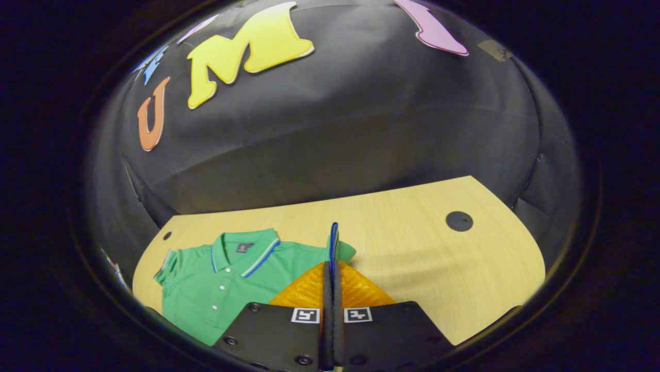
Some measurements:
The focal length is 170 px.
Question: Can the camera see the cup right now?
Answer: No

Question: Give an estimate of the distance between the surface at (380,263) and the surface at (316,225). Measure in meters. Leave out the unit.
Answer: 0.148

